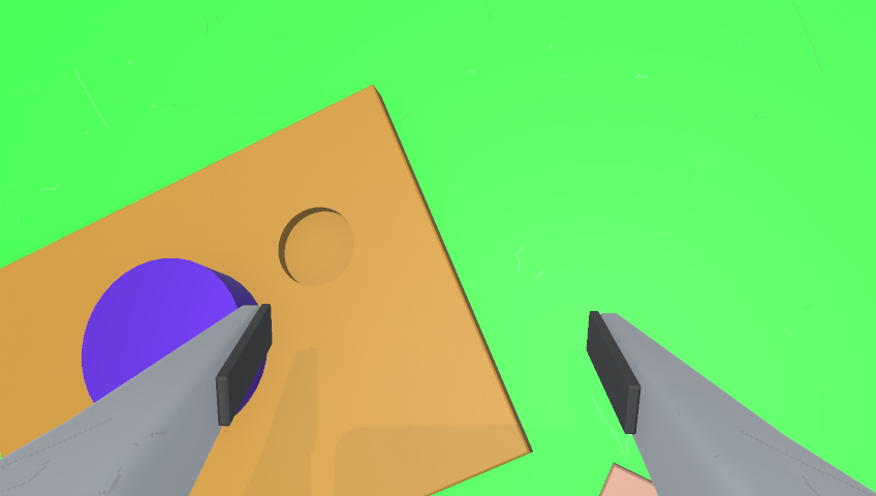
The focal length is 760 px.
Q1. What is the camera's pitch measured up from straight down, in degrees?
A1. 18°

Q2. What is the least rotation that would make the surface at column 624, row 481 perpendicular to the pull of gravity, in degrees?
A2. 0°

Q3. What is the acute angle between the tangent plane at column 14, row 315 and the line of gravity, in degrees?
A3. 90°

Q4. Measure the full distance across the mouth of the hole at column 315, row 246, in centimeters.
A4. 2cm

